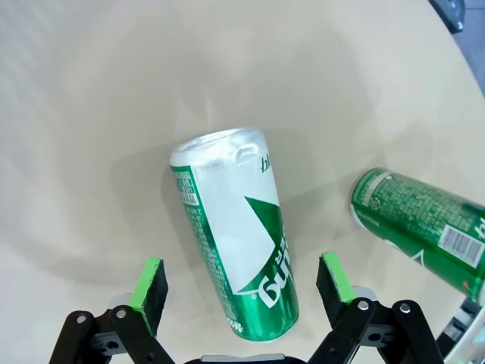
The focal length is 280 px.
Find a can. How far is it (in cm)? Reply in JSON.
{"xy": [223, 170], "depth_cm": 12.7}
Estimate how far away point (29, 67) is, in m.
0.122
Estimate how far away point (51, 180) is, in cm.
14.5
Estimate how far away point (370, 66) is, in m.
0.185
